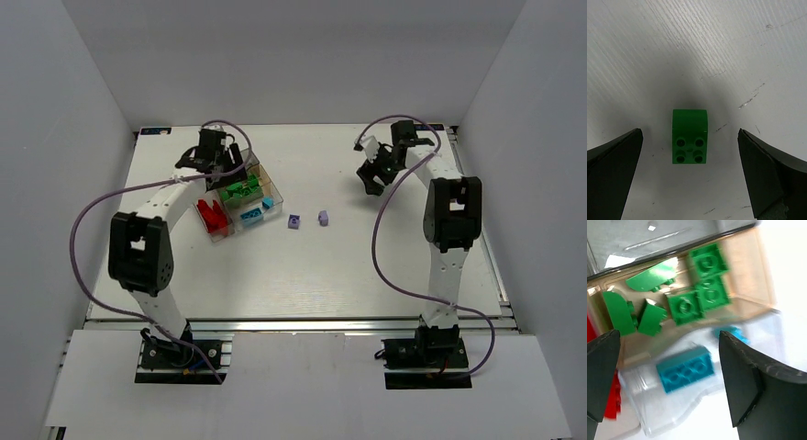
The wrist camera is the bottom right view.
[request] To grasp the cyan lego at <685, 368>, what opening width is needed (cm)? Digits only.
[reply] 3.9
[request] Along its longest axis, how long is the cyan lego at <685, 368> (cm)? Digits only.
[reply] 6.4
